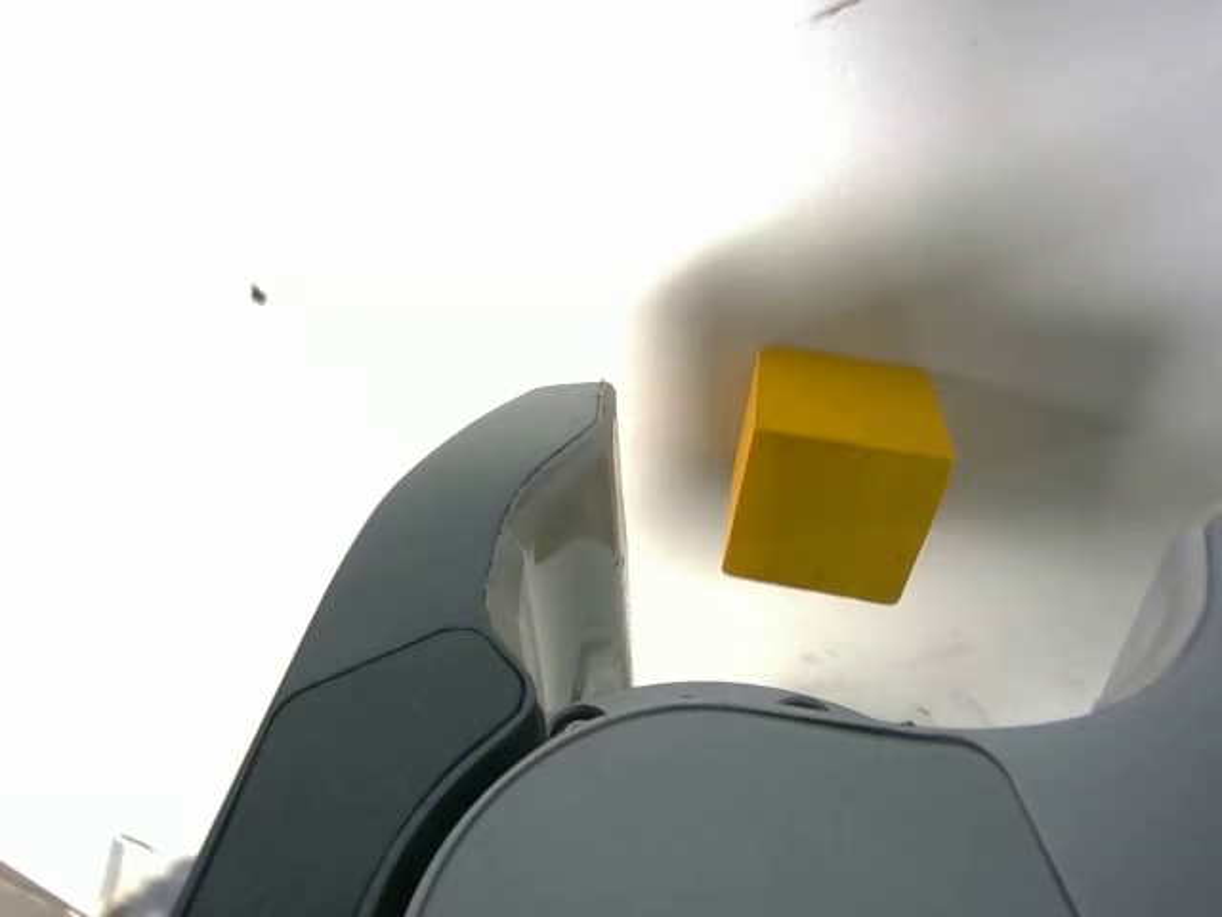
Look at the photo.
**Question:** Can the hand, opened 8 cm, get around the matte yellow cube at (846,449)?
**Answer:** Yes.

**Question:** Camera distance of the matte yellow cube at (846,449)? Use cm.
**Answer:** 15 cm.

